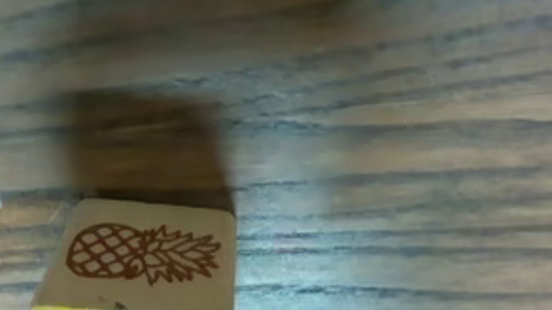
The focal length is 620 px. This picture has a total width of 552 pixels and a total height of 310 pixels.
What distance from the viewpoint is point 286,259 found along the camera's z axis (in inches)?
4.76

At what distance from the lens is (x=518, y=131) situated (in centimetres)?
11.1

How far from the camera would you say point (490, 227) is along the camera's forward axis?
0.119 metres

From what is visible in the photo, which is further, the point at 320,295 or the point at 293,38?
the point at 320,295

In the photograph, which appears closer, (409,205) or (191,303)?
(191,303)

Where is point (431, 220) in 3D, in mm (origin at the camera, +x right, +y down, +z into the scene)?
(29, 12, 118)

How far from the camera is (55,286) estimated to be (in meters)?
0.093

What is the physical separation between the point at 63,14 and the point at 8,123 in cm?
2.3

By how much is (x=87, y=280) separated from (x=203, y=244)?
0.021 m

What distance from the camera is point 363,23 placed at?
0.102 m

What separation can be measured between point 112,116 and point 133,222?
0.064 feet

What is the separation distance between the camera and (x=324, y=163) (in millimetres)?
113

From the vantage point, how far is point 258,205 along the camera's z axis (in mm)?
116

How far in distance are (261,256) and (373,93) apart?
3.8cm

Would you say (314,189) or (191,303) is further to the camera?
(314,189)

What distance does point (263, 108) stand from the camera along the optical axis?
0.108 meters

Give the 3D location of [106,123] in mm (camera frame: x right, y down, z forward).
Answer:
(-30, -6, 108)

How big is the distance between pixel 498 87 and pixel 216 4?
0.049 m

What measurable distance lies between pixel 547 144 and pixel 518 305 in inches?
1.38

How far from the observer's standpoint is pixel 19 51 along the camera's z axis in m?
0.101

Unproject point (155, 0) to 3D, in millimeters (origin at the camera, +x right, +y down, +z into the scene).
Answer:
(-20, -25, 99)
